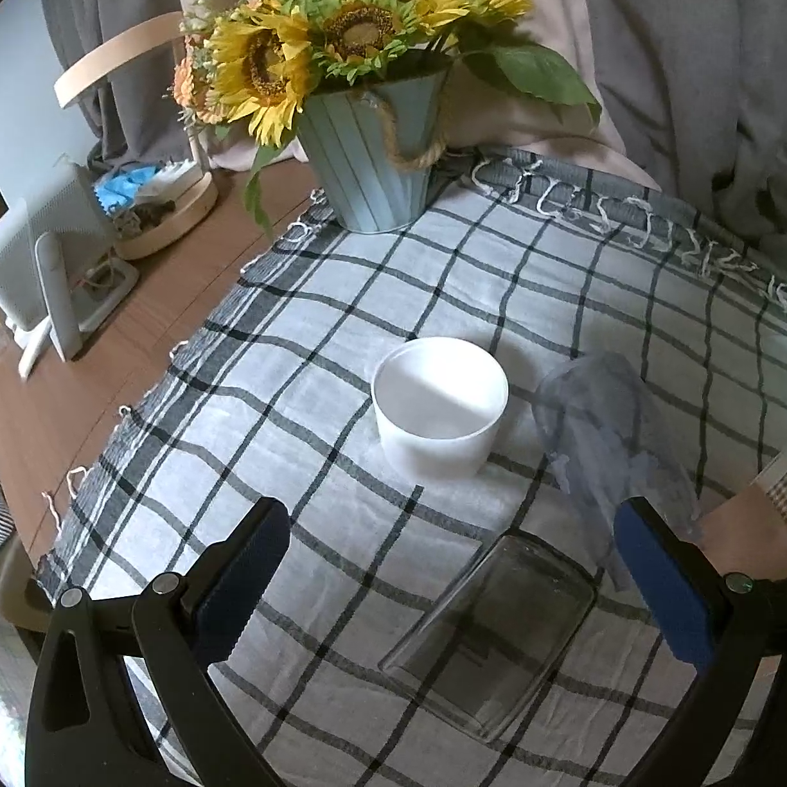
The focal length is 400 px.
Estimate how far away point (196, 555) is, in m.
0.20
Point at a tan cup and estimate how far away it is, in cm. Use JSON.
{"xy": [746, 530], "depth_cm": 15.9}
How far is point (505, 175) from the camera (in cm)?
38.2
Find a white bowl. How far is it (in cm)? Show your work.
Location: (441, 402)
Edge pixels: (374, 415), (508, 403)
Apparent size = sqrt((508 - 374)**2 + (415 - 403)**2) = 135 px
True size ~ 6.4 cm
Distance = focal length * true size / apparent size = 400 * 6.4 / 135 = 19.0 cm
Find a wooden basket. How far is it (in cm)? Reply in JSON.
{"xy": [161, 209], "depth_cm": 37.0}
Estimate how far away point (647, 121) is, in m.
0.32
